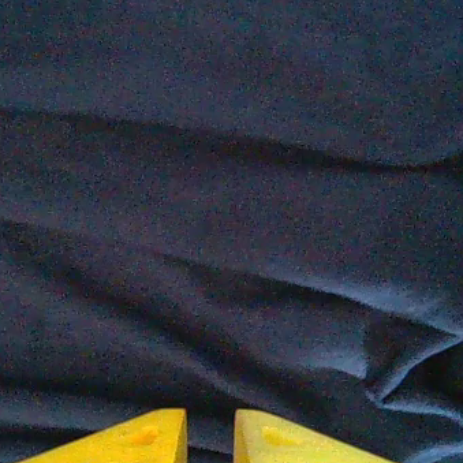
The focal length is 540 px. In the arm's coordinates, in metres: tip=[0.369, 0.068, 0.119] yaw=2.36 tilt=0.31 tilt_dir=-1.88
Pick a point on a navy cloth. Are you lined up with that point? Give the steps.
Navy cloth: pixel (107, 168)
Where the gripper would land: (251, 282)
Error right in the image ≈ -0.051 m
Error up in the image ≈ 0.041 m
Image right, in the arm's axes = (cos(yaw), sin(yaw)) = (cos(2.36), sin(2.36)) = (-0.710, 0.704)
Image up, in the arm's axes = (-sin(yaw), cos(yaw)) = (-0.704, -0.710)
Move = error right × image right + error up × image up = -0.051 × (-0.710, 0.704) + 0.041 × (-0.704, -0.710) = (0.007, -0.065) m
Target = tip + move = (0.369, 0.068) + (0.007, -0.065) = (0.376, 0.003) m
Length of the move = √(0.007² + (-0.065)²) = 0.065 m
Lined up (within 0.02 m)? 0.065 ≥ 0.02, so no
